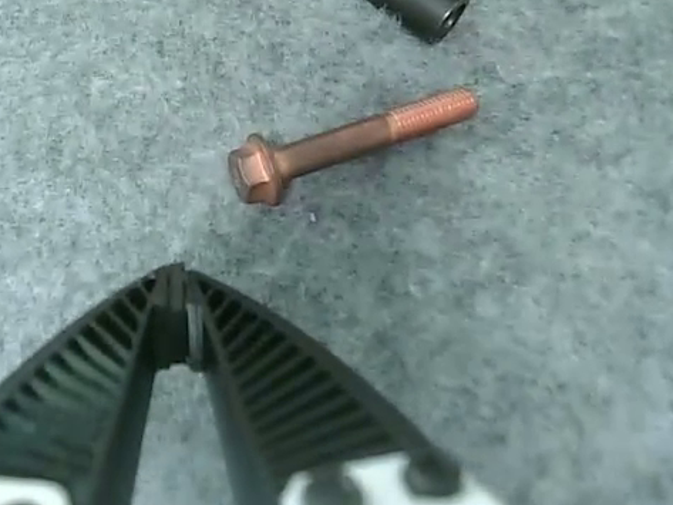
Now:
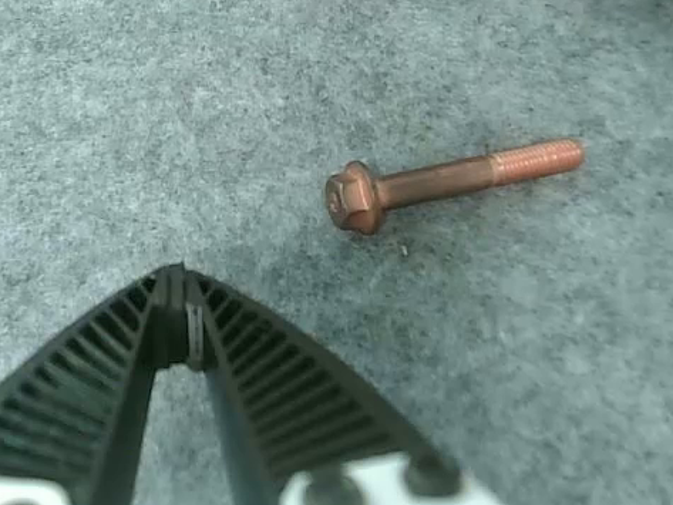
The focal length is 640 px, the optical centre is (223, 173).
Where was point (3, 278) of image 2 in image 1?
out of view
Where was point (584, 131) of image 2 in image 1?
[478, 79]
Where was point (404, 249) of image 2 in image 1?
[312, 216]
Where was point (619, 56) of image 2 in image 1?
[508, 1]
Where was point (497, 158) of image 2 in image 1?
[394, 115]
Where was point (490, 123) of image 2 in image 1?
[386, 81]
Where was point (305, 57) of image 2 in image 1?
[200, 35]
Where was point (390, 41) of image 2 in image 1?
[284, 11]
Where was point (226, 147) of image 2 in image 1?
[128, 134]
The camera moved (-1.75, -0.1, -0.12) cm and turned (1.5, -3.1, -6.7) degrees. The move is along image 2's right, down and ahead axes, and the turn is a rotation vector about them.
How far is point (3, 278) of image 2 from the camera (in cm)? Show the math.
Match in image 1: out of view, so can't triangulate
Depth ≈ 17.8 cm
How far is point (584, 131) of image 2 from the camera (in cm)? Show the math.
Match in image 1: (478, 79)
Lens distortion: small
With the camera's turn undone = (478, 79) rotated by (-1.5, 3.1, 6.7) degrees = (527, 127)
Parallax in x = 527 - 584 = -57 px
Pixels from centre = 527 - 223 = 304 px
Depth = (focal length · move right - pixels from centre · move ahead) / parallax = (640 · (-1.75) - 304 · (-0.12)) / (-57) = (-1120 - (-36.48)) / (-57) = -1083.52 / (-57) = 19.0 cm
